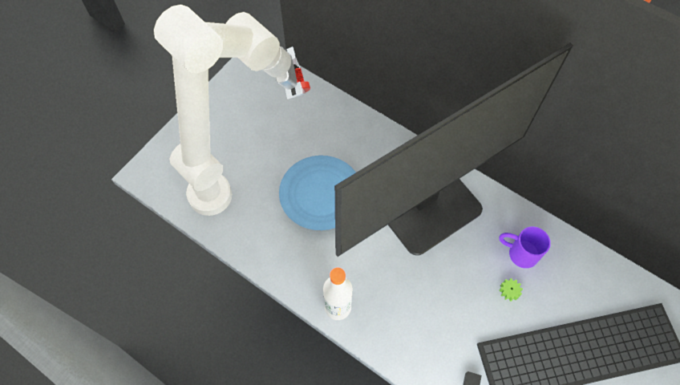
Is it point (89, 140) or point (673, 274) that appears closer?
point (673, 274)

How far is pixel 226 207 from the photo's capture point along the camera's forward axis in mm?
1453

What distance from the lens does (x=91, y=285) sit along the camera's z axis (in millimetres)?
2161

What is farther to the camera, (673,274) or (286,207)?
(673,274)

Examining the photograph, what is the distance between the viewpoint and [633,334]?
130.9 cm

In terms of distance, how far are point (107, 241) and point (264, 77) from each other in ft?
3.375

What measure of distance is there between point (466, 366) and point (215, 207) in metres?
0.678

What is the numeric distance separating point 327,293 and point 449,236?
373 millimetres

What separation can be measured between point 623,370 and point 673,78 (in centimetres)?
61.7

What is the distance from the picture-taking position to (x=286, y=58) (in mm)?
1277

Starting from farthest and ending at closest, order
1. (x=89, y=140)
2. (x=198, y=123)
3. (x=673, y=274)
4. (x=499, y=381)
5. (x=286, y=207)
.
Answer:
(x=89, y=140)
(x=673, y=274)
(x=286, y=207)
(x=499, y=381)
(x=198, y=123)

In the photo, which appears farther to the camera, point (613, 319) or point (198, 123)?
point (613, 319)

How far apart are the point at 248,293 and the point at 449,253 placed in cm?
97.2

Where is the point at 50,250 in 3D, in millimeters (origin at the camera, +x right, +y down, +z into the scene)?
(-1075, 216, 2220)

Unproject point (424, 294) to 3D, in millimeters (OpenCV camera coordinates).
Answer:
(193, 234, 1365)

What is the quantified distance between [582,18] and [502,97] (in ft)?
0.718

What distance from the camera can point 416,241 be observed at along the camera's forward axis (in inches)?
55.57

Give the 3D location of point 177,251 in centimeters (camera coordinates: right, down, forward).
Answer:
(-60.4, 21.9, 222.0)

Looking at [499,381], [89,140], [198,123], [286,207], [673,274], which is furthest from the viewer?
[89,140]

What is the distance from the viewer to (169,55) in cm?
261.9

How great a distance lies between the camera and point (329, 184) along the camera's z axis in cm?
148.4

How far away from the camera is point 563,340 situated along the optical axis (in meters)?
1.303

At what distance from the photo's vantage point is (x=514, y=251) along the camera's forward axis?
4.494 feet
